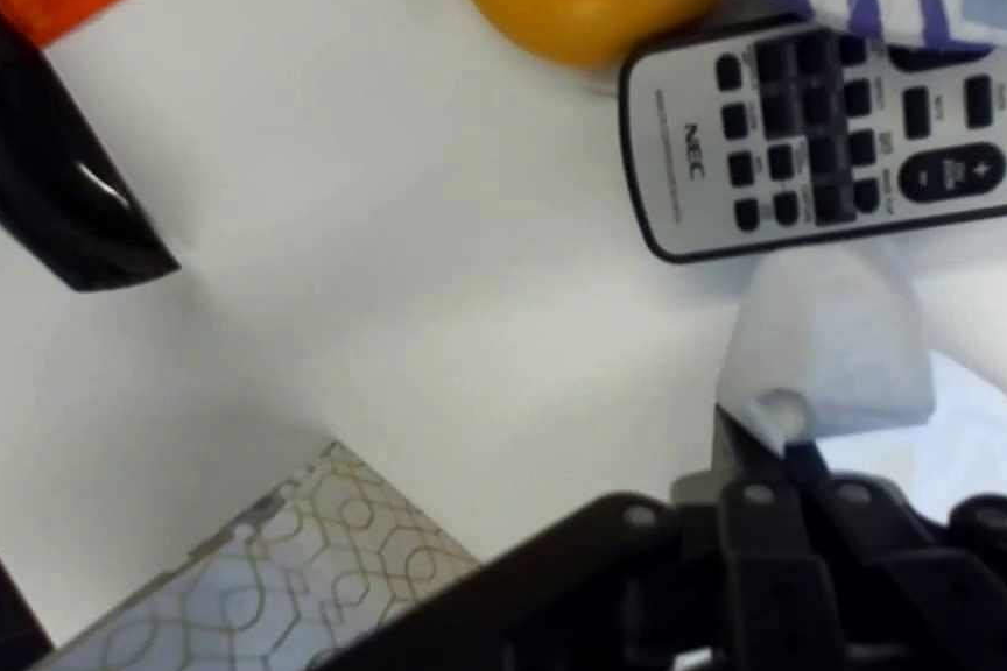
Is the white tissue less than 1.8 centimeters wide from edge to edge?
a: No b: Yes

a

Judging by the image, which way, down or up, should the white tissue go to reach the remote?
a: down b: up

b

